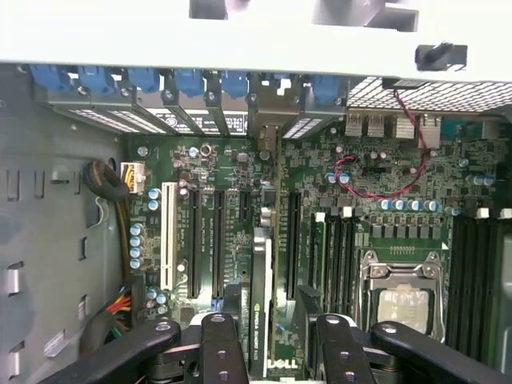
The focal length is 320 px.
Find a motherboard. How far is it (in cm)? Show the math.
Position in the image: (344, 212)
Opposite edges: (130, 264), (452, 238)
Size in the image = sqrt((452 - 130)^2 + (264 - 238)^2) = 323 px
True size ≈ 27.4 cm
Depth = focal length * true size / size in the image = 320 * 27.4 / 323 = 27.1 cm
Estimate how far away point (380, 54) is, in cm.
11.1
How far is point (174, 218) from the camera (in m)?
0.253
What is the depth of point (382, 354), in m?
0.095
